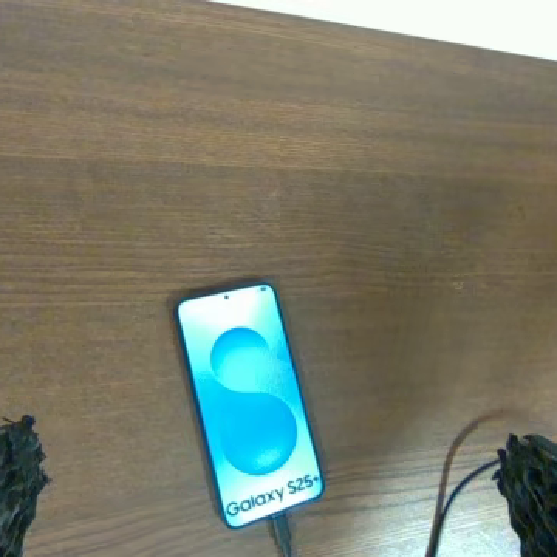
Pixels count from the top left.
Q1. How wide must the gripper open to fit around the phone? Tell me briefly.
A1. Probably around 2.9 in.

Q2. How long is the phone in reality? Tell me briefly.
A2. My estimate is 6.1 in.

